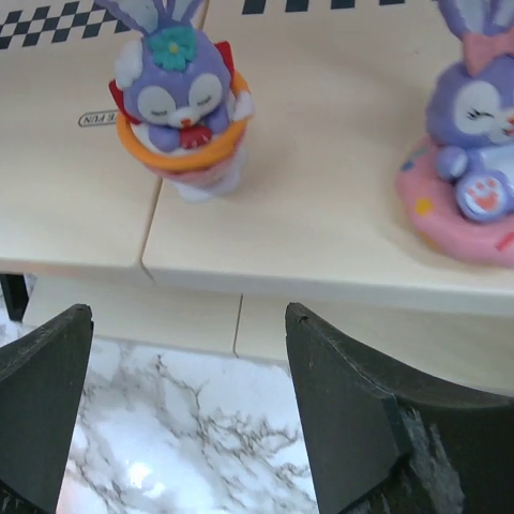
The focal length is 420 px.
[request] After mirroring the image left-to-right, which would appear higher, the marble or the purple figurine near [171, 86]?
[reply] the purple figurine
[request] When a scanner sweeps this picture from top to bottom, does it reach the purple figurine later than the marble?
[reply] no
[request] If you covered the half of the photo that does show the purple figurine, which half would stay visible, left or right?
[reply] right
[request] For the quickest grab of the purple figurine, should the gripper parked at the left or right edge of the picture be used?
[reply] left
